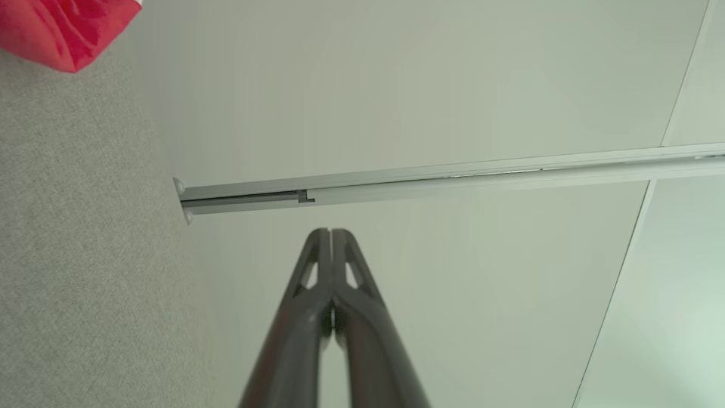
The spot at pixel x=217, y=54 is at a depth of 63.8 cm.
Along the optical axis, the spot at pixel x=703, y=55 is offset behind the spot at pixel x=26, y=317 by 57.0 cm.
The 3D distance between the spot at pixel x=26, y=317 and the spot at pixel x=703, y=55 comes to 107.0 cm.
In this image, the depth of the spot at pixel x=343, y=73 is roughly 68.0 cm.
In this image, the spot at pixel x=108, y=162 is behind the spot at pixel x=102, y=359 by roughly 3.8 cm.
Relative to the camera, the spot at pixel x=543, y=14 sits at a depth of 67.3 cm.
